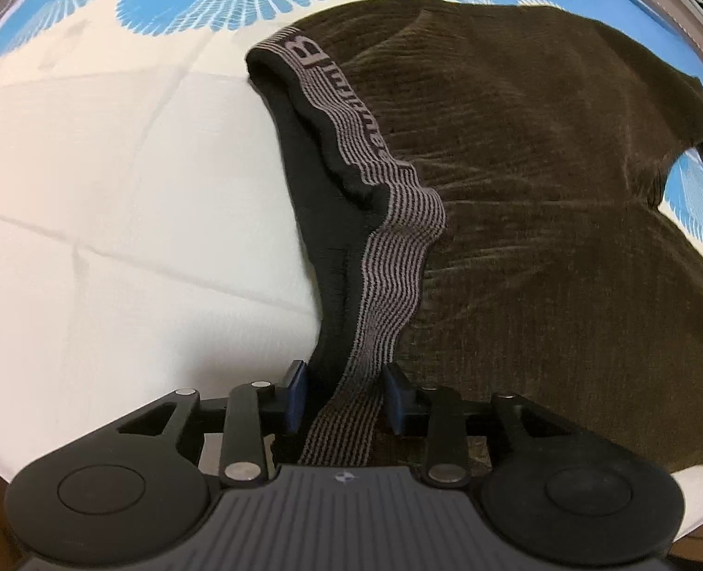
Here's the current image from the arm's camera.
[INFO] depth at the spot at (256, 189): 20.8 cm.
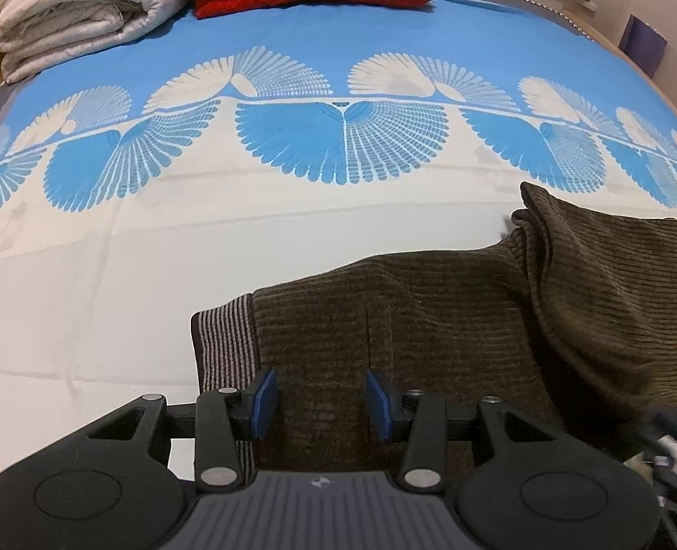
[INFO] depth at the spot at (344, 93): 44.1 cm.
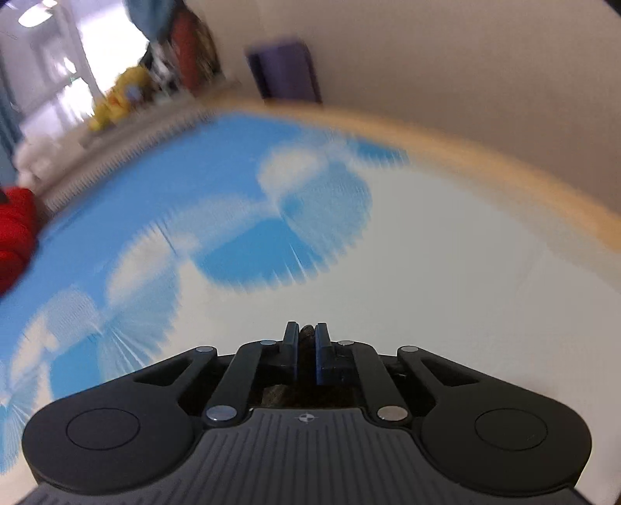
[INFO] depth at the spot at (351, 75): 87.2 cm.
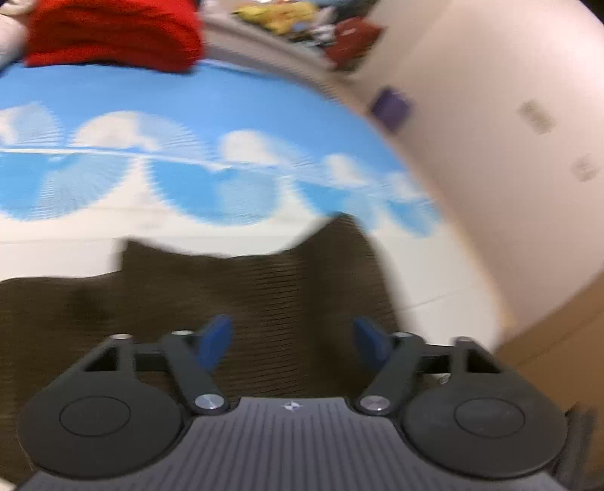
[INFO] depth at the spot at (174, 289): 26.8 cm.
